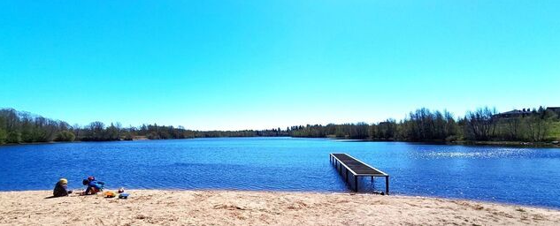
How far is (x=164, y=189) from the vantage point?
22902 mm

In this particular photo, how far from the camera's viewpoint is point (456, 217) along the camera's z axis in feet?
40.7

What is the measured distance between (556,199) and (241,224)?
1789cm

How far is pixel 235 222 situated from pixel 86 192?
9.85m

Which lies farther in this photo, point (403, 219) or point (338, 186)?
point (338, 186)

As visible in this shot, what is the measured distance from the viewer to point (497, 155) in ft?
166

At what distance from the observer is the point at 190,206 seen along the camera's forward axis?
14.0m

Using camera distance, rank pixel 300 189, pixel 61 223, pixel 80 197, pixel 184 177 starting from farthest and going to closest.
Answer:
pixel 184 177, pixel 300 189, pixel 80 197, pixel 61 223

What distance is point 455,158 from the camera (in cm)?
4694

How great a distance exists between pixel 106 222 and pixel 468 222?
11.7 m

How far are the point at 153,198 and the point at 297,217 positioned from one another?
745cm

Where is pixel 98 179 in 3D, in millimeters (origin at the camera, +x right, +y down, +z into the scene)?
(-14802, 5457, 28784)

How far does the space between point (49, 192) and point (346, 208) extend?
15624 millimetres

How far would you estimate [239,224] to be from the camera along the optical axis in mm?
11057

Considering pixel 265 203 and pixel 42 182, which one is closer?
pixel 265 203

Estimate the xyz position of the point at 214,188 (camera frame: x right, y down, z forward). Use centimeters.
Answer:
(-439, 508, 2367)

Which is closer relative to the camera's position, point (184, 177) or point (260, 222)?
point (260, 222)

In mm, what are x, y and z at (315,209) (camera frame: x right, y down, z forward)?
(1362, 3730, 13584)

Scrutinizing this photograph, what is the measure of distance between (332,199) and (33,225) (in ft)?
38.0

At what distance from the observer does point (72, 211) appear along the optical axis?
1268 cm

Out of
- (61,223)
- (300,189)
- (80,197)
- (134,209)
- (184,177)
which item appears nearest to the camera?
(61,223)

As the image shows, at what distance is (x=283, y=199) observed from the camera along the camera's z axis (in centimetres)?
1635

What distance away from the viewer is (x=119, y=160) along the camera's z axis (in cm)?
4979
